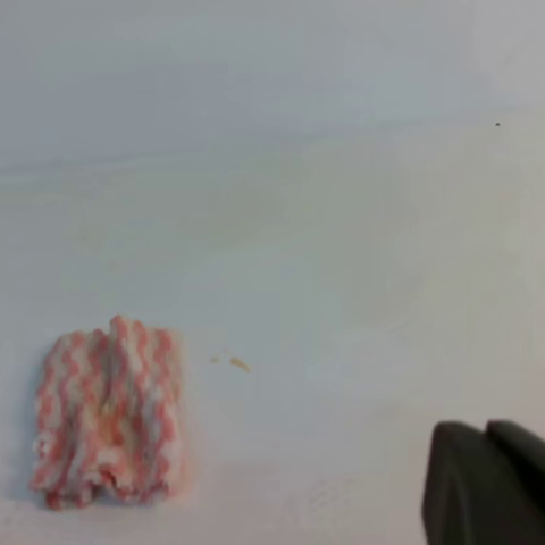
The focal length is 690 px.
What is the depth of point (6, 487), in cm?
31.7
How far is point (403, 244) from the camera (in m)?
0.439
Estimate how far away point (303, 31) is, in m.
0.522
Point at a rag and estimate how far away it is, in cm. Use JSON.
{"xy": [108, 414], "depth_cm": 33.7}
